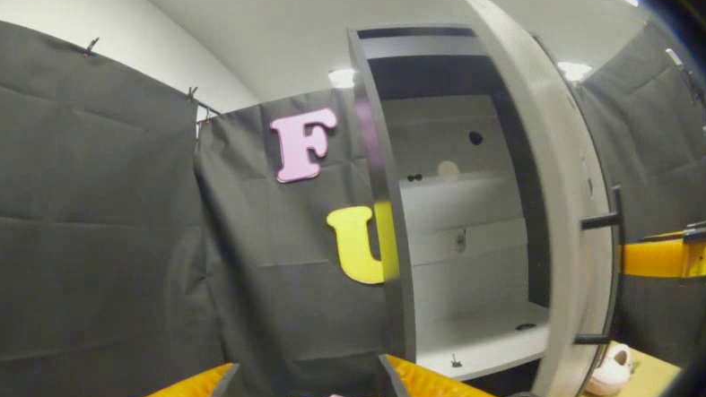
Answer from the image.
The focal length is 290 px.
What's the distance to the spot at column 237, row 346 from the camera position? Approximately 90.9 cm.
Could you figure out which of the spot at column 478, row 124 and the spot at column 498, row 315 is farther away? The spot at column 478, row 124.
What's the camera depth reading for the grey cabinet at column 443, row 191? Approximately 67.7 cm.
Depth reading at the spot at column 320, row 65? Approximately 248.6 cm.
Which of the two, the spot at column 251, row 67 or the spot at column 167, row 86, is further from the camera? The spot at column 251, row 67.
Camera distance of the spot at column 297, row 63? Approximately 237.7 cm.
